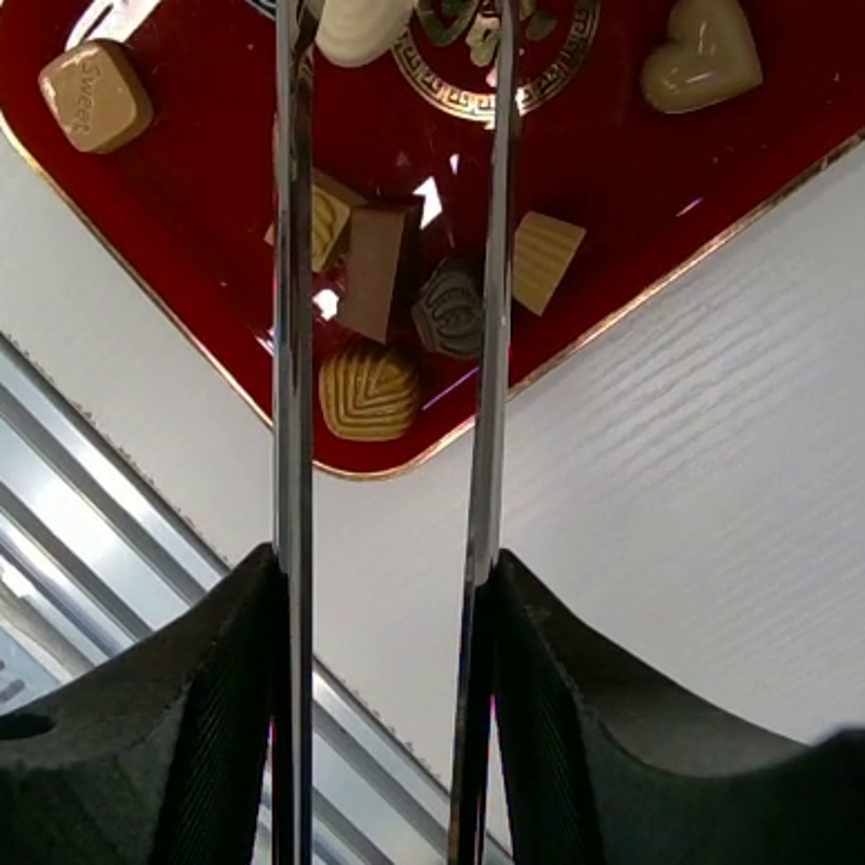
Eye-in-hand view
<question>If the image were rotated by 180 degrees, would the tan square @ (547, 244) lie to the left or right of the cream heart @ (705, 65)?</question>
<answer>right</answer>
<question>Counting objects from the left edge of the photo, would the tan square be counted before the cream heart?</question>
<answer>yes</answer>
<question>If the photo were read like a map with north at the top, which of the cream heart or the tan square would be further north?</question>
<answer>the cream heart</answer>
